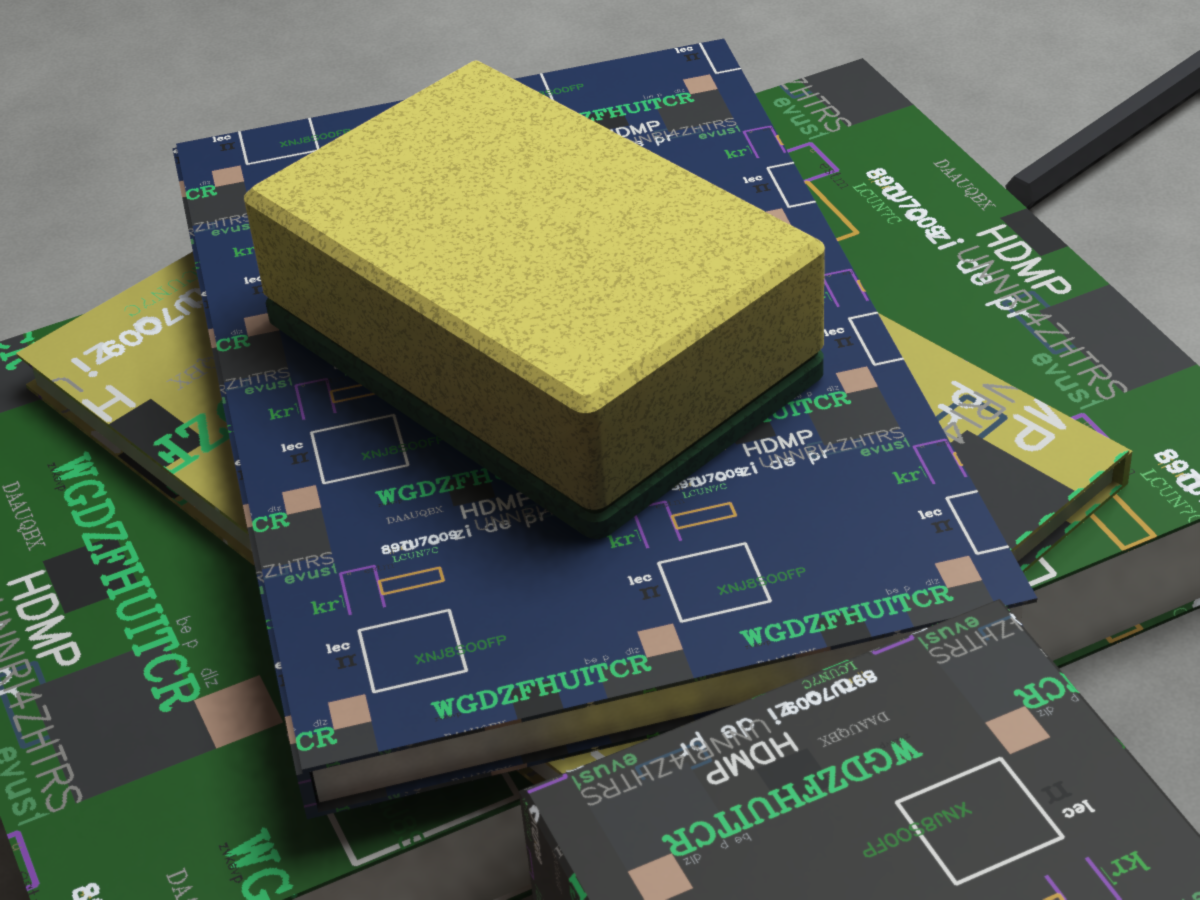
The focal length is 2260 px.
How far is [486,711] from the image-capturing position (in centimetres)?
36.0

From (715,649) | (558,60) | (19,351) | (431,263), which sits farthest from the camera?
(558,60)

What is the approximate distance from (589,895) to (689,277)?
14.4 centimetres

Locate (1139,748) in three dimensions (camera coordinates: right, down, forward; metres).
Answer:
(0.097, 0.054, 0.407)

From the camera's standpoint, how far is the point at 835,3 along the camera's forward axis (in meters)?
0.60

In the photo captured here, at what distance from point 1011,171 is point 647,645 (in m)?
0.22

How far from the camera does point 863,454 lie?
1.309 feet

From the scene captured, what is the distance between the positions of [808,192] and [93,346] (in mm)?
148

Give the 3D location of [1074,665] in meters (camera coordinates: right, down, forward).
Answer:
(0.089, 0.040, 0.422)

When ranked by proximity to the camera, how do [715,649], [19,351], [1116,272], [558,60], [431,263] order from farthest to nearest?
[558,60]
[1116,272]
[19,351]
[431,263]
[715,649]

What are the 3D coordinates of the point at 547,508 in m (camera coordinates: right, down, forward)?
(-0.009, 0.010, 0.392)

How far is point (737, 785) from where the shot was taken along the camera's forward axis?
11.12 inches

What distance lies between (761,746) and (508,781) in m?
0.10

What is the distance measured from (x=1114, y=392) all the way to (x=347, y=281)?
15.1 cm

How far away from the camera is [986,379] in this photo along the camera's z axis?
0.43 m

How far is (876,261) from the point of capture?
47.4cm

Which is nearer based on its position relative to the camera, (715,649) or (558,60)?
(715,649)

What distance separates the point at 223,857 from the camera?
0.37 metres

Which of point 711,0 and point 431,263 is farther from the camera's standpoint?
point 711,0

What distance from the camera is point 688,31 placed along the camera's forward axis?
59.2cm

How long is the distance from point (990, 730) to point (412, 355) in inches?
5.87

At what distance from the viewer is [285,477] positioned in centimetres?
40.4

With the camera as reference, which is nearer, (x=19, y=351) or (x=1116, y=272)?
(x=19, y=351)
